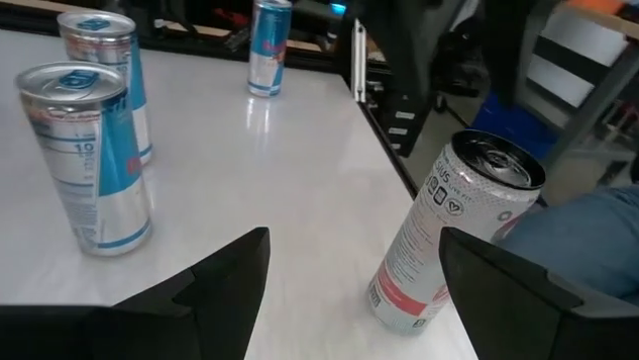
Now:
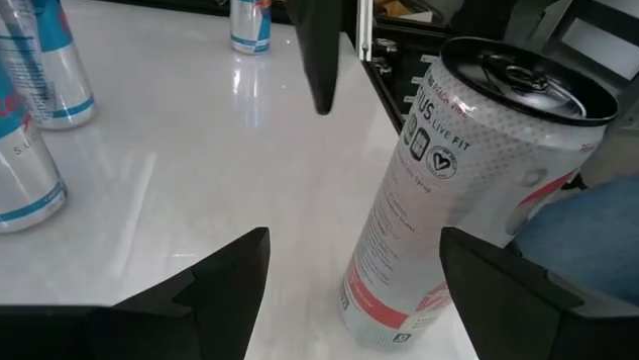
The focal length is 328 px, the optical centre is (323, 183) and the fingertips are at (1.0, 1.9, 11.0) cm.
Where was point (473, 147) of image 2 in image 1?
[473, 200]
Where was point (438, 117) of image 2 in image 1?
[452, 182]
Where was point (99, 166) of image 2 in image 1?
[166, 201]
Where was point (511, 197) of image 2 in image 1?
[493, 226]
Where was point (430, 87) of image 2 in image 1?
[447, 164]
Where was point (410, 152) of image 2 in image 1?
[433, 199]
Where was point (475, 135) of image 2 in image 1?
[474, 194]
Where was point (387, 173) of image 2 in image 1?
[412, 209]
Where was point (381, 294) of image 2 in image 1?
[408, 290]
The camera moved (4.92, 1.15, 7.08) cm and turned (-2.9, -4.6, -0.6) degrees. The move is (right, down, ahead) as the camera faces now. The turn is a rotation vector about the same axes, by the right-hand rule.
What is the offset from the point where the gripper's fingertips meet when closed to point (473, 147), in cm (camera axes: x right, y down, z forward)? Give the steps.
In image 1: (473, 200)
Lens distortion: small
Without the rotation = (473, 200) rotated by (2.9, 4.6, 0.6) degrees = (506, 186)
Disparity in y = 186 − 147 = 39 px
Pixels from centre = 186 − 183 = 3 px
Depth = (focal length × move down − pixels from centre × move ahead) / disparity = (328 × 1.15 − 3 × 7.08) / 39 = (377.2 − 21.24) / 39 = 355.96 / 39 = 9.1 cm
Right of the camera = (x − centre x) × depth / focal length = (473 − 323) × 9.1 / 328 = 4.2 cm
Down from the camera = (y − centre y) × depth / focal length = (147 − 183) × 9.1 / 328 = -1.0 cm
Offset = (right, down, depth) − fingertips = (4.2, -1.0, 9.1) − (1.0, 1.9, 11.0) = (3.2, -2.9, -1.9) cm
Is that point where the fingertips would close? no
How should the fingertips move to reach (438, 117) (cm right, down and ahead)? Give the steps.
In image 1: (452, 182)
Lens distortion: small
Without the rotation = (452, 182) rotated by (2.9, 4.6, 0.6) degrees = (484, 167)
Disparity in y = 167 − 117 = 50 px
Pixels from centre = 167 − 183 = -16 px
Depth = (focal length × move down − pixels from centre × move ahead) / disparity = (328 × 1.15 − (-16) × 7.08) / 50 = (377.2 − (-113.28)) / 50 = 490.48 / 50 = 9.8 cm
Right of the camera = (x − centre x) × depth / focal length = (438 − 323) × 9.8 / 328 = 3.4 cm
Down from the camera = (y − centre y) × depth / focal length = (117 − 183) × 9.8 / 328 = -2.0 cm
Offset = (right, down, depth) − fingertips = (3.4, -2.0, 9.8) − (1.0, 1.9, 11.0) = (2.4, -3.9, -1.2) cm
Is that point where the fingertips would close? no
